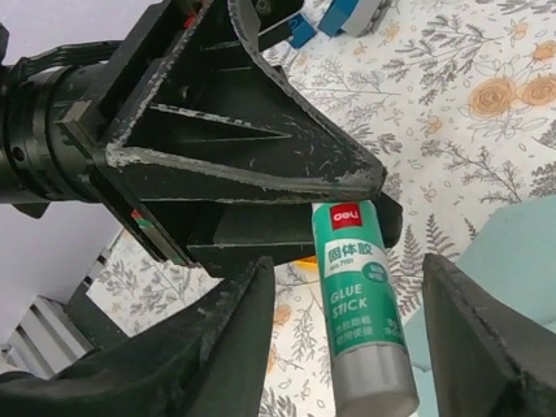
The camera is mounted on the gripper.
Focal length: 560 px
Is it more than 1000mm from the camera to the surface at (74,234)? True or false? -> False
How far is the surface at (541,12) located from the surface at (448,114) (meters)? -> 0.116m
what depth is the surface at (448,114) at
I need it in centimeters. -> 45.7cm
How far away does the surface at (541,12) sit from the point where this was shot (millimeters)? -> 444mm
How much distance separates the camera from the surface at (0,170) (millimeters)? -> 244mm
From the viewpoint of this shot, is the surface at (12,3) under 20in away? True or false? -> False
